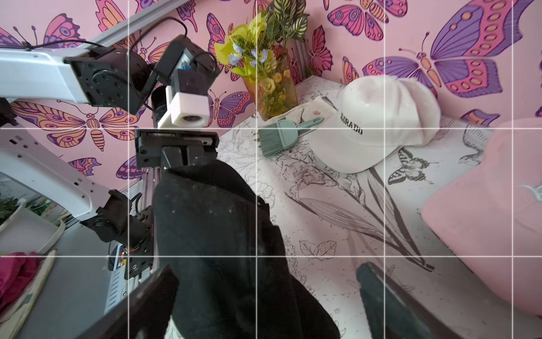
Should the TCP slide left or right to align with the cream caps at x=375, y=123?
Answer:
right
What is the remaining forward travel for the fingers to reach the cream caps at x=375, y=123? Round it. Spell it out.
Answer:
thirty centimetres
